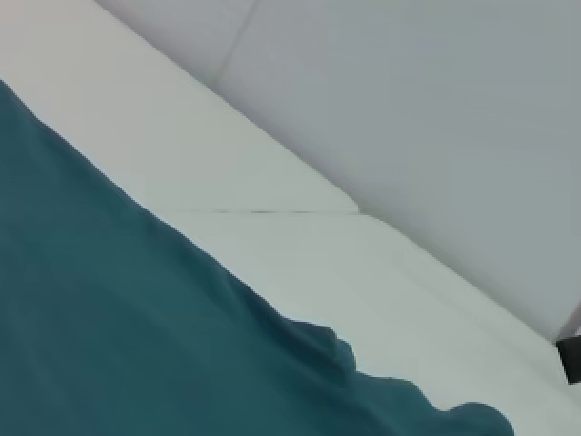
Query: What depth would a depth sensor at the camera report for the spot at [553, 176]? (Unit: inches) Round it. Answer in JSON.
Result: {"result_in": 35}
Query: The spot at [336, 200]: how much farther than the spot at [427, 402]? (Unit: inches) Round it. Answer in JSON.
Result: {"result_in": 12}
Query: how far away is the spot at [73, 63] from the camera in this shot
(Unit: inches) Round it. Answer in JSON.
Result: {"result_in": 34}
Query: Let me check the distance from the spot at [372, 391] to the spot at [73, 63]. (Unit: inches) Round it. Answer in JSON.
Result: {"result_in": 16}
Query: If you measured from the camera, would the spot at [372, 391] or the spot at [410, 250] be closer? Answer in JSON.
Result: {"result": "spot at [372, 391]"}
